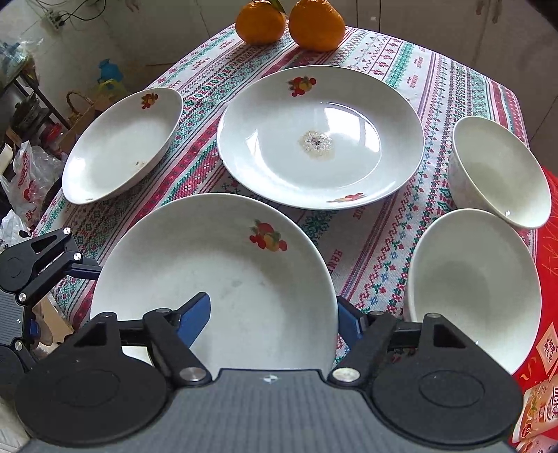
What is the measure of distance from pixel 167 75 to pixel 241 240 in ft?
1.19

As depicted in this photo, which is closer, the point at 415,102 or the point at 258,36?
the point at 415,102

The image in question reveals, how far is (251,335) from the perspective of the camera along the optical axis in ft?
0.50

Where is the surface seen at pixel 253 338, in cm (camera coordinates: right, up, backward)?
(-1.0, -6.1, -15.2)

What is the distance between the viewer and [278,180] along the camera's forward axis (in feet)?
0.71

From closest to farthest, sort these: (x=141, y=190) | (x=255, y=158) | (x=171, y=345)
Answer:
(x=171, y=345), (x=255, y=158), (x=141, y=190)

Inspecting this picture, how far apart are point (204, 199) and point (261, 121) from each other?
0.415 ft

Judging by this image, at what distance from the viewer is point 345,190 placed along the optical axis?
0.654 feet

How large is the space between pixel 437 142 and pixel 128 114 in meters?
0.38

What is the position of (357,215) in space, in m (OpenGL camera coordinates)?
(0.069, 0.019, -0.196)

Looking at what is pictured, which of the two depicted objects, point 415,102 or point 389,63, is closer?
point 415,102

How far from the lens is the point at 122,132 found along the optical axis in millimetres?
288

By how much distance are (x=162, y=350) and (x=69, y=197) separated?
26.3cm

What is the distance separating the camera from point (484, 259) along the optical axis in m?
0.14

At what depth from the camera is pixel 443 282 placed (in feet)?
0.51

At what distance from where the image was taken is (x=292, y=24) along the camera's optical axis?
270mm

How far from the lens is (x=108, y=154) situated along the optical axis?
276 millimetres

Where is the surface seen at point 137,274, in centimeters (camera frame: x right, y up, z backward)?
(-9.7, -2.5, -17.1)

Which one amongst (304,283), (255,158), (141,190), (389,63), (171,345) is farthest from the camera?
(389,63)

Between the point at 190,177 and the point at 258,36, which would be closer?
the point at 190,177

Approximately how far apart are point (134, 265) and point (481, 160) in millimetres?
311

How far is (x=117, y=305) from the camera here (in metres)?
0.16

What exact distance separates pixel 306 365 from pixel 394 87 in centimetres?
31.2
